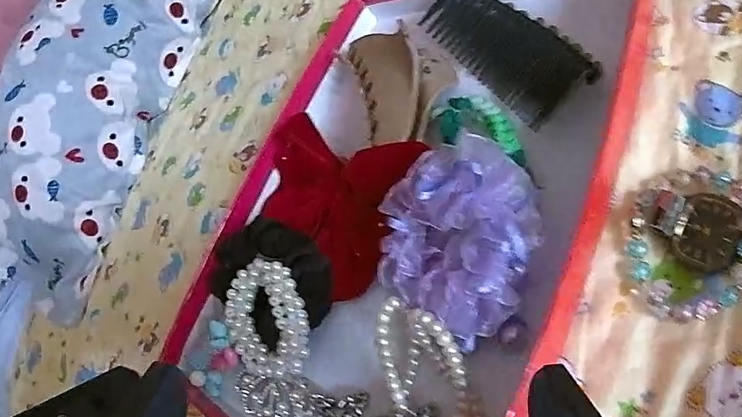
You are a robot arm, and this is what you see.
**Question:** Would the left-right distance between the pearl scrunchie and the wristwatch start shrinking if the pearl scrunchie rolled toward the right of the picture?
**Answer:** yes

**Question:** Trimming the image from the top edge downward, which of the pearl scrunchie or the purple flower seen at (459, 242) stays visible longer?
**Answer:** the pearl scrunchie

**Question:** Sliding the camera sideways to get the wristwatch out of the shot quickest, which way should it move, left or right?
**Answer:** left

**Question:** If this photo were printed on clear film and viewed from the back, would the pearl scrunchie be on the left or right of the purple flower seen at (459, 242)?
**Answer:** right

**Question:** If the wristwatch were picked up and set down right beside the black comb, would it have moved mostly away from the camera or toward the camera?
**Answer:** away from the camera

